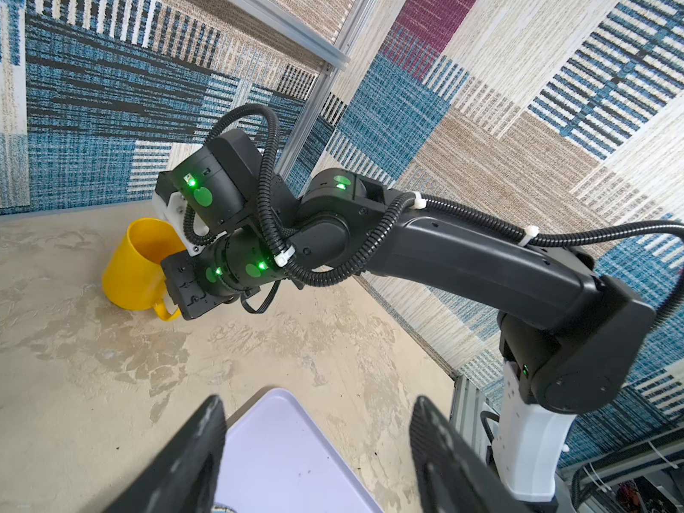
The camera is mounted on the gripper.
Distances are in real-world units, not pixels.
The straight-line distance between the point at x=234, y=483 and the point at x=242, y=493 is 1.2 cm.
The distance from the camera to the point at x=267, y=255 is 24.6 cm.
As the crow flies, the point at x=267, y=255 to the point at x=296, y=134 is 66.9 cm.
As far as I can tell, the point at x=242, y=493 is 32.6 cm from the camera.
